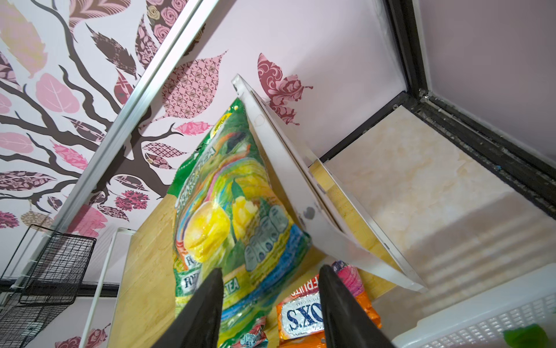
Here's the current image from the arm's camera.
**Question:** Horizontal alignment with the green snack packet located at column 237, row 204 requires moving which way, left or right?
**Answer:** Confirmed: left.

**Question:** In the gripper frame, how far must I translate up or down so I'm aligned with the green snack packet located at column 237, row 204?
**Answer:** The up/down offset of the green snack packet located at column 237, row 204 from the tool axis, in the gripper's own frame, is 2.3 centimeters up.

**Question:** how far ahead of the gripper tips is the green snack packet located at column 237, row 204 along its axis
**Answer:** The green snack packet located at column 237, row 204 is 2.2 centimeters ahead.

